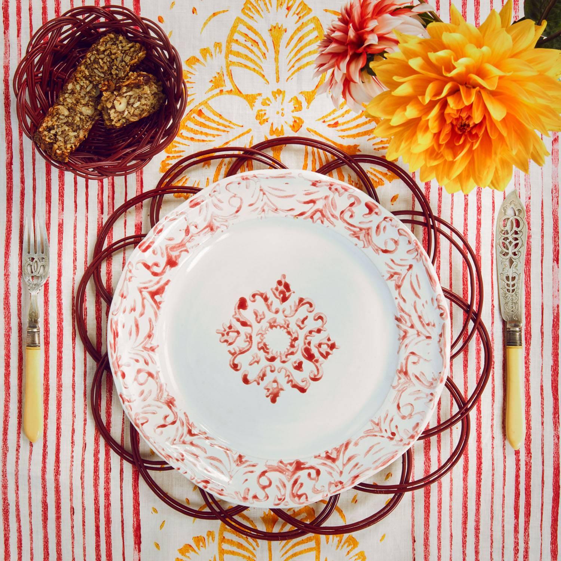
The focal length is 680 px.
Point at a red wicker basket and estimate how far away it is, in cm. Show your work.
Position in the image: (62, 63)
Opposite edges: (43, 25), (156, 152)
Apparent size = √((156 − 43)² + (152 − 25)²) = 170 px
True size ≈ 13.1 cm
Distance = focal length × true size / apparent size = 680 × 13.1 / 170 = 52.4 cm
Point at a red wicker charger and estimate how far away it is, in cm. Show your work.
Position in the image: (457, 344)
Opposite edges: (95, 249), (468, 409)
Apparent size = √((468 − 95)² + (409 − 249)²) = 406 px
True size ≈ 33.4 cm
Distance = focal length × true size / apparent size = 680 × 33.4 / 406 = 55.9 cm
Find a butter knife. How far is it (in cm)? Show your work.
Position in the image: (514, 307)
Opposite edges: (509, 193), (516, 448)
Apparent size = √((516 − 509)² + (448 − 193)²) = 255 px
True size ≈ 21.3 cm
Distance = focal length × true size / apparent size = 680 × 21.3 / 255 = 56.8 cm
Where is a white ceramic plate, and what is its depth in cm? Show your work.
Position in the image: (279, 338)
Opposite edges: (110, 352), (447, 324)
Apparent size = √((447 − 110)² + (352 − 324)²) = 338 px
True size ≈ 27.3 cm
Distance = focal length × true size / apparent size = 680 × 27.3 / 338 = 54.9 cm
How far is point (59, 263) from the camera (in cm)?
56.8
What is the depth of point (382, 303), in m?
0.549
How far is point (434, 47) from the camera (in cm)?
37.7
